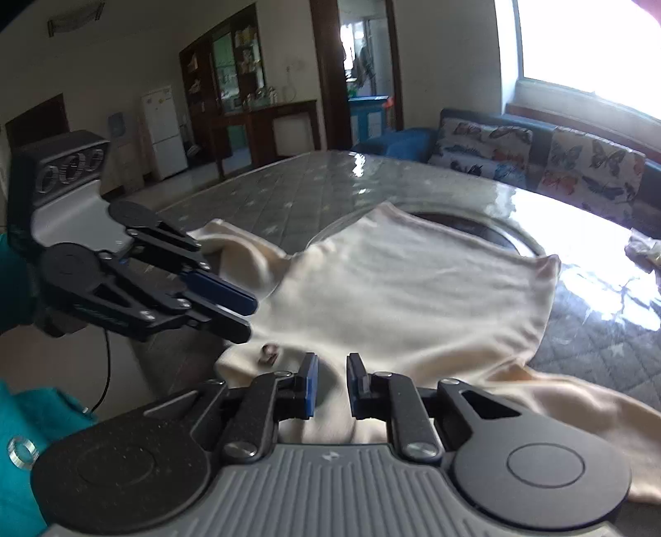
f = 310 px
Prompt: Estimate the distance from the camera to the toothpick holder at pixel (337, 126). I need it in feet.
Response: toothpick holder not visible

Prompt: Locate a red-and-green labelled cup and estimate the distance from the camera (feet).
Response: not in view

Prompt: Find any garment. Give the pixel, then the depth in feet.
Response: (413, 298), 1.0 feet

